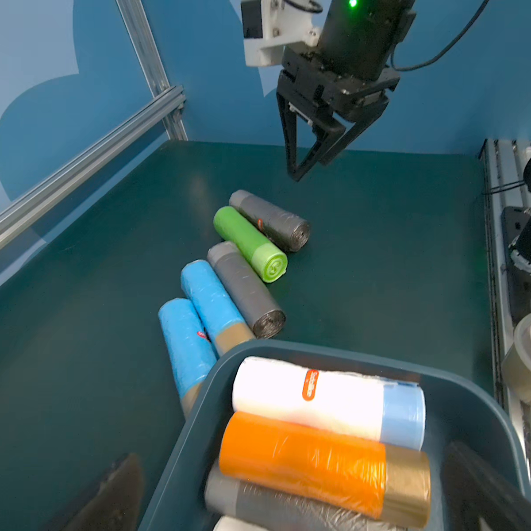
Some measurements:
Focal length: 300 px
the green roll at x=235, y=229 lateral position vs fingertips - left by 3 inches
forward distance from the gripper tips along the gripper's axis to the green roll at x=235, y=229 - 14 inches
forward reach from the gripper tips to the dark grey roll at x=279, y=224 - 14 inches
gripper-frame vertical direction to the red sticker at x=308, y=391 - down
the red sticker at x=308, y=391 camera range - 9 inches
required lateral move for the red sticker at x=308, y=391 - right
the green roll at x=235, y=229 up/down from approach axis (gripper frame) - down by 2 inches
